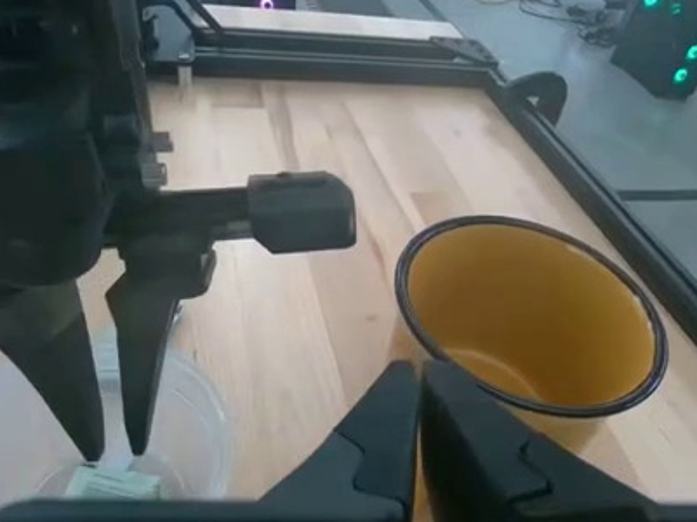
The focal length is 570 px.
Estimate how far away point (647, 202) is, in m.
2.34
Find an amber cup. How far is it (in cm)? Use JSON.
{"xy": [531, 324], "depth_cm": 29.0}
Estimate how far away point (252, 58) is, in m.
0.53
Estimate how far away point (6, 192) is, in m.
0.11
